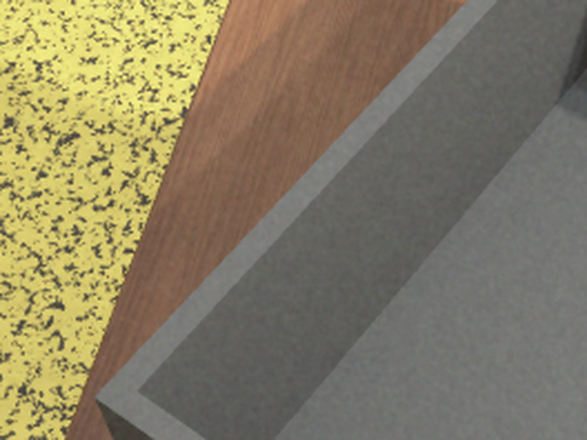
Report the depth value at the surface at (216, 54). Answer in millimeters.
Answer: 622mm
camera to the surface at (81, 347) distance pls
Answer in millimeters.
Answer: 1518mm
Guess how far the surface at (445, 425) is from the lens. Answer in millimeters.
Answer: 508mm
